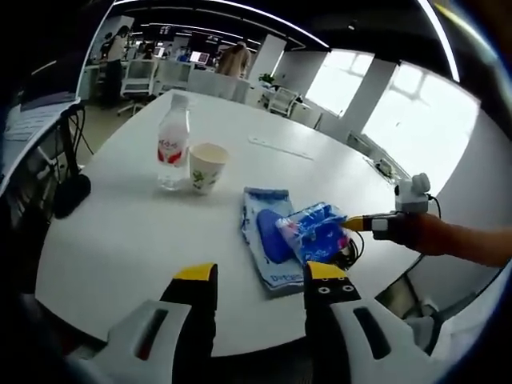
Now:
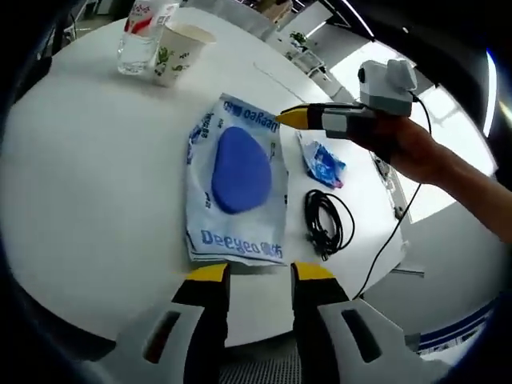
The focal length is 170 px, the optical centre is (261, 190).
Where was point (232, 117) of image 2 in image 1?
[257, 202]
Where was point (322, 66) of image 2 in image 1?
[297, 97]
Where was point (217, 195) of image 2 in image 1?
[269, 256]
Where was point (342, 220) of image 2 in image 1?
[355, 238]
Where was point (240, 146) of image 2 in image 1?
[271, 222]
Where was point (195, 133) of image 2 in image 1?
[242, 223]
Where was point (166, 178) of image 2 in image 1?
[238, 255]
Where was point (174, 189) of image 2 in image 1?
[246, 260]
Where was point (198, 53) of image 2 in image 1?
[222, 169]
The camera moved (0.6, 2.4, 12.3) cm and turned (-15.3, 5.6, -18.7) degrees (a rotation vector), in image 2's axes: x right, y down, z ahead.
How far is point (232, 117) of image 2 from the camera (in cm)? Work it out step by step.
In image 1: (257, 202)
Lens distortion: too large to triangulate
Estimated depth ≈ 21.1 cm
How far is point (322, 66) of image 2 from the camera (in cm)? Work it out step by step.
In image 1: (297, 97)
Lens distortion: too large to triangulate
Estimated depth ≈ 257.6 cm
